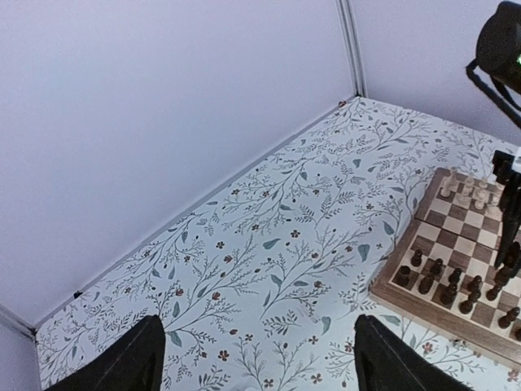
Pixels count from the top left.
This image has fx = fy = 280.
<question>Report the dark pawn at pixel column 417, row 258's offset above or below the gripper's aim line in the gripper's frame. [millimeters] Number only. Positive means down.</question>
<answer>132</answer>
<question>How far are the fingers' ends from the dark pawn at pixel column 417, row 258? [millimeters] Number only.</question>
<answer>314</answer>
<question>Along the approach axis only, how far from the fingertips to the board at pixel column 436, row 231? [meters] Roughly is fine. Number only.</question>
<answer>0.23</answer>
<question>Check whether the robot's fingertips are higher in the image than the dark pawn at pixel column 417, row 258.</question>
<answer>no</answer>
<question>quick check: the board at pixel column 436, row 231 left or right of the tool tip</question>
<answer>right</answer>
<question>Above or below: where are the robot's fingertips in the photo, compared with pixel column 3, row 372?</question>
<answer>above</answer>
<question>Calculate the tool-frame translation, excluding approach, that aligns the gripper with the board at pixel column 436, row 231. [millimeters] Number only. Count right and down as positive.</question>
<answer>267, 121</answer>
